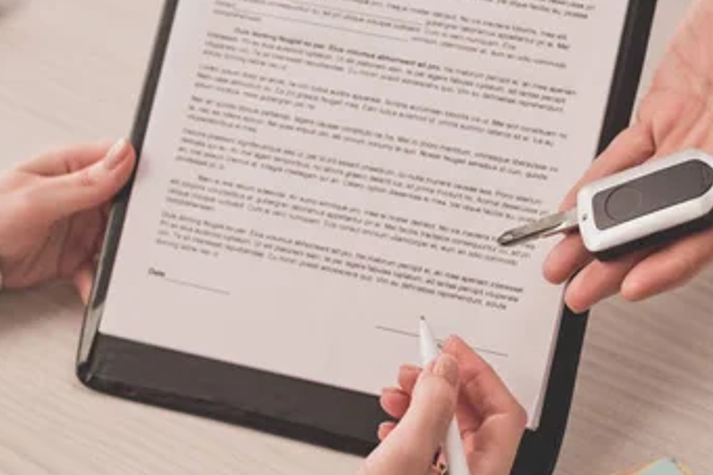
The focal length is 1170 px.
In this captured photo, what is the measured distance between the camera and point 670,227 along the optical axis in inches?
27.5

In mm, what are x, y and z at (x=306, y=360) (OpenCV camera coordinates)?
(-33, 81, 775)

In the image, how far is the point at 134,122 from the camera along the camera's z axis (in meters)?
0.82

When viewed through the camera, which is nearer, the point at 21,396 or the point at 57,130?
the point at 21,396

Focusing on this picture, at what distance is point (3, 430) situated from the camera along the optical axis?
77 cm

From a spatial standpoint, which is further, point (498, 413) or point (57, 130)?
point (57, 130)

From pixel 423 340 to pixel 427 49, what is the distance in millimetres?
204

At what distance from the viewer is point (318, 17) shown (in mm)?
816

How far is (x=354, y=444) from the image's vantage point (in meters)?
0.76

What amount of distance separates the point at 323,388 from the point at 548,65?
0.26m

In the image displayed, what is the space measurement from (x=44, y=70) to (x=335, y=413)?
16.2 inches

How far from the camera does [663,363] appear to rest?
81 centimetres

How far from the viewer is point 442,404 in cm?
68

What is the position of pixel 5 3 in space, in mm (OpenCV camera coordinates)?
(-308, -205, 1023)

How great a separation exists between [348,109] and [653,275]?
232 millimetres

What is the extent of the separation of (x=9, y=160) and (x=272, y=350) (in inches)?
11.3

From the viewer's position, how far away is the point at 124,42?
99cm

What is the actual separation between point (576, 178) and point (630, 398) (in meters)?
0.15

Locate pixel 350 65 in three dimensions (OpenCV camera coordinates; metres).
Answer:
(0.00, -0.12, 0.81)

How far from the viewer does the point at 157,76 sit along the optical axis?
827mm
